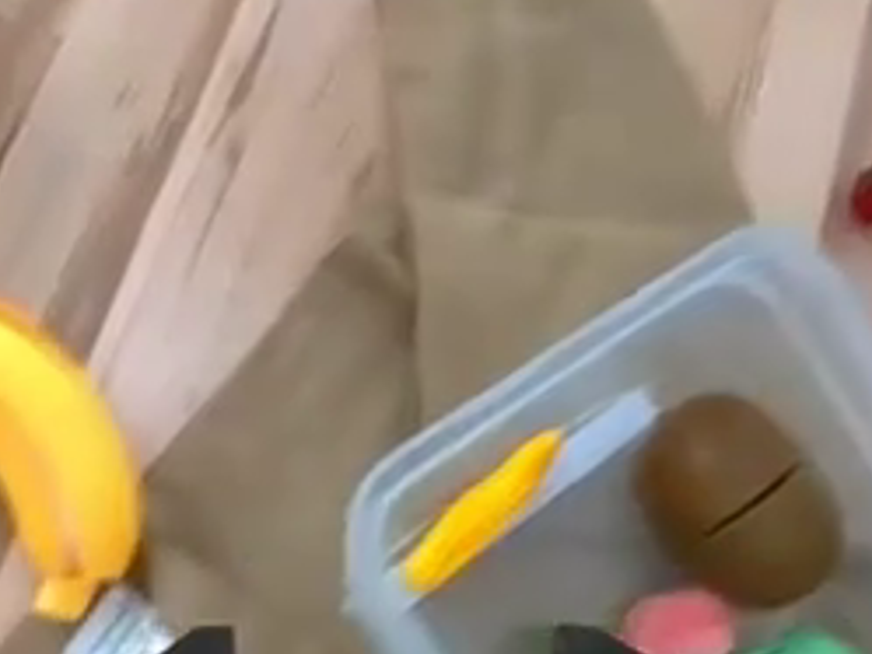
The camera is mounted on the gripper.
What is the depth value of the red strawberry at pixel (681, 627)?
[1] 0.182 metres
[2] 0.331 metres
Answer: [2]
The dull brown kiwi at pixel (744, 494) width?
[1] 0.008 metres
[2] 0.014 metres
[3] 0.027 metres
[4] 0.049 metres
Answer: [4]
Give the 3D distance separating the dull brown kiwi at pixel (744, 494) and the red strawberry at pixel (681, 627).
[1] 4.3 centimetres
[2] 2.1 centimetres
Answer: [1]
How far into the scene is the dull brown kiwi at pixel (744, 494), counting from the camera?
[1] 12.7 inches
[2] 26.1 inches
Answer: [1]
